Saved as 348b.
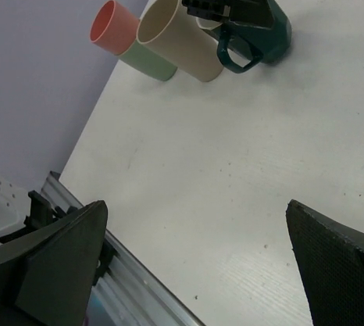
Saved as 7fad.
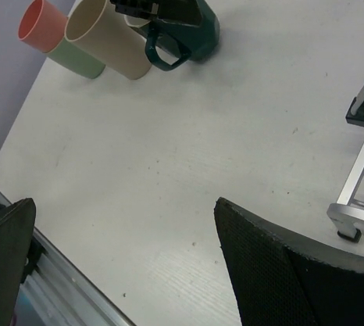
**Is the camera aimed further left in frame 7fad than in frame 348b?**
no

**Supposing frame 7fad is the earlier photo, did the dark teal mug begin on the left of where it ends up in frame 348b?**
yes

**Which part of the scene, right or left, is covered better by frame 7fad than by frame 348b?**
right

